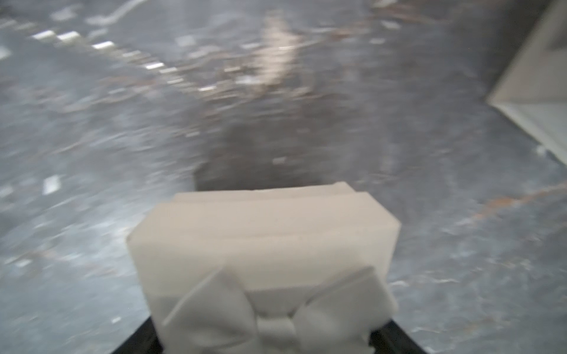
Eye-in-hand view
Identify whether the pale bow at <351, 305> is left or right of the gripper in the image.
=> The pale bow at <351, 305> lies to the gripper's right.
